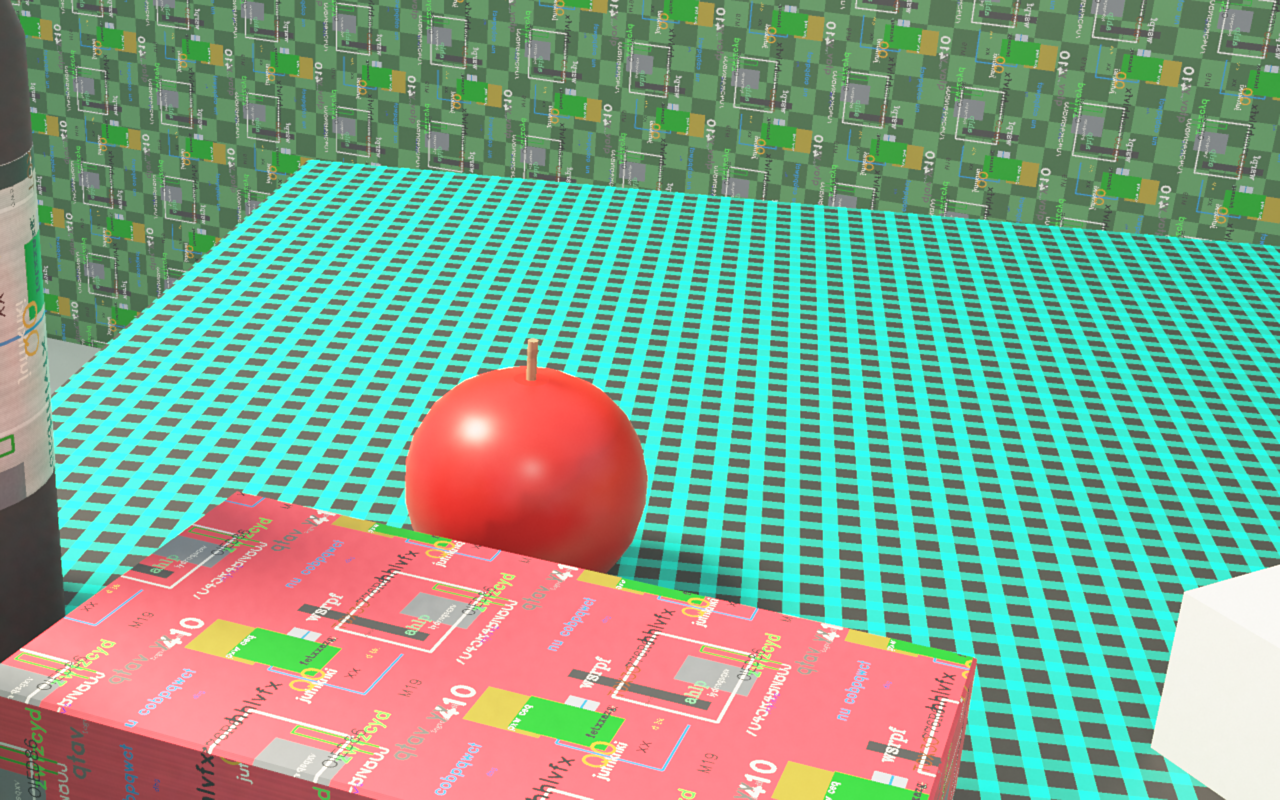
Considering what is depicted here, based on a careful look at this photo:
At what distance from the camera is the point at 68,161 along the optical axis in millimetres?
2920

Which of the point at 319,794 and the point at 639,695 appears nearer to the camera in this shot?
the point at 319,794

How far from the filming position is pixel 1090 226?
7.812 feet

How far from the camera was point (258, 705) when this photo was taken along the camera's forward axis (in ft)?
1.019

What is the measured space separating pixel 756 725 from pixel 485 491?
0.108 m

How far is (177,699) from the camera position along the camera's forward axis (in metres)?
0.310

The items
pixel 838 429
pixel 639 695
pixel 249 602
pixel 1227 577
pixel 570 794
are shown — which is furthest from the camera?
pixel 838 429

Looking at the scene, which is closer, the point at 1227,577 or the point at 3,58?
the point at 3,58

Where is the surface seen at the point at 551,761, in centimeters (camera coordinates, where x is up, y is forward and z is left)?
(-6.4, 30.0, 1.6)

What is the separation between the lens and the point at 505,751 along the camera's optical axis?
0.302 meters

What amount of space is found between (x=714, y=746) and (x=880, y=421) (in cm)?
26.0

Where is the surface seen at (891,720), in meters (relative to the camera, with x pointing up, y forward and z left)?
(-0.060, 0.320, -0.047)

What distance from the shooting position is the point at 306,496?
475mm

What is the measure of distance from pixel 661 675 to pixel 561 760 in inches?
1.39

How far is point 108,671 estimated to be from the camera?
1.042 ft

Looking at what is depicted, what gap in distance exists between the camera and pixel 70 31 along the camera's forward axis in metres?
2.829

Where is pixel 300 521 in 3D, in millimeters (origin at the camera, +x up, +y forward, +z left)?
(-27, 379, 76)

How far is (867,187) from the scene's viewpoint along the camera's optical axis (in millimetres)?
2468

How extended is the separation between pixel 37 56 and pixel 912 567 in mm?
2715

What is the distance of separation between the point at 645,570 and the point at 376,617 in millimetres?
119

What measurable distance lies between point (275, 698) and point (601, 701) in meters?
0.060

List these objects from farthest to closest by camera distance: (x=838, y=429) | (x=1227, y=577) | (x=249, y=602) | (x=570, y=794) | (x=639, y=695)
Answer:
1. (x=838, y=429)
2. (x=1227, y=577)
3. (x=249, y=602)
4. (x=639, y=695)
5. (x=570, y=794)
